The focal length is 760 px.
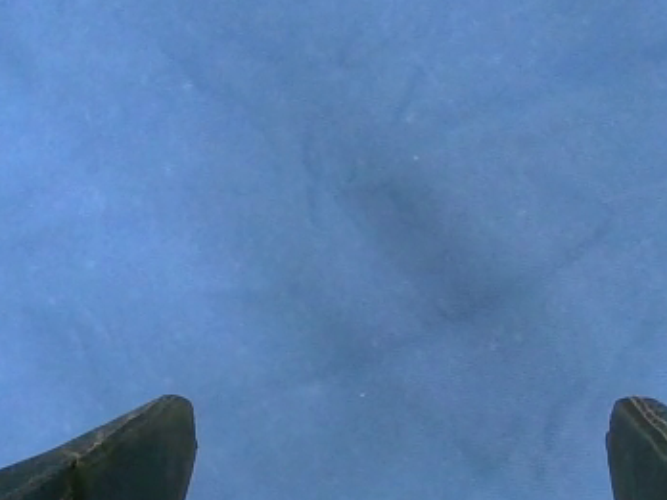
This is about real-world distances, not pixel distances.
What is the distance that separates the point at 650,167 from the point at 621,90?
0.026m

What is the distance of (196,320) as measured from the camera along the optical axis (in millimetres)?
249

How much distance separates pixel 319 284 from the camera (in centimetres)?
24.4

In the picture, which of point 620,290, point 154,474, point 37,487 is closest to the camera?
point 37,487

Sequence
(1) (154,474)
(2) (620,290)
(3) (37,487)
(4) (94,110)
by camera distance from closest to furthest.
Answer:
(3) (37,487) < (1) (154,474) < (2) (620,290) < (4) (94,110)

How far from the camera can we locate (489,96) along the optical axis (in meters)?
0.237

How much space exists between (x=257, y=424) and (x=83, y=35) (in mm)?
133

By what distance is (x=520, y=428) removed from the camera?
0.774 ft

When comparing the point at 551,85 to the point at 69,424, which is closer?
the point at 551,85

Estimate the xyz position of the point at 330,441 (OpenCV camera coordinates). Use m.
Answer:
(-0.001, 0.062, 0.244)

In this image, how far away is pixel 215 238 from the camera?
248mm

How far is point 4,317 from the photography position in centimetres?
25.7

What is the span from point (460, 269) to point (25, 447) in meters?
0.154

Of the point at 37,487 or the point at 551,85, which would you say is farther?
the point at 551,85

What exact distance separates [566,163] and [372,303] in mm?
76

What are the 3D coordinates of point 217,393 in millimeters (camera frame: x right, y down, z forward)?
(-37, 47, 248)

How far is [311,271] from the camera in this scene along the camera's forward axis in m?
0.244

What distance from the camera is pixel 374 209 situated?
0.792 ft

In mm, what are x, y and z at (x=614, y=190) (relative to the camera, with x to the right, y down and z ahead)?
(89, -19, 232)

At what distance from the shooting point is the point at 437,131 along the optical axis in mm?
239

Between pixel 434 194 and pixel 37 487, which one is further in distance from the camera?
pixel 434 194

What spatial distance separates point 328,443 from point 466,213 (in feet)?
0.284
